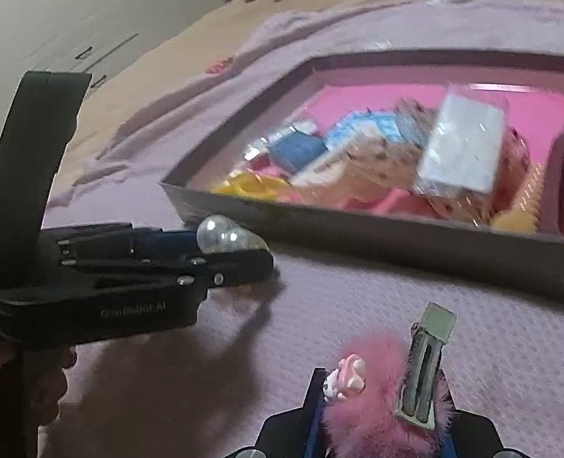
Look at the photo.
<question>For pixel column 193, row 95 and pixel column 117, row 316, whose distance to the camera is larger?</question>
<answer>pixel column 193, row 95</answer>
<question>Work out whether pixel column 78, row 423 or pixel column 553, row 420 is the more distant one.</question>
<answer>pixel column 78, row 423</answer>
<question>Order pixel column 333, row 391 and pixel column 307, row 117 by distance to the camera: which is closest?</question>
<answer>pixel column 333, row 391</answer>
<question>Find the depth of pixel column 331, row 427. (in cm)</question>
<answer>9</answer>
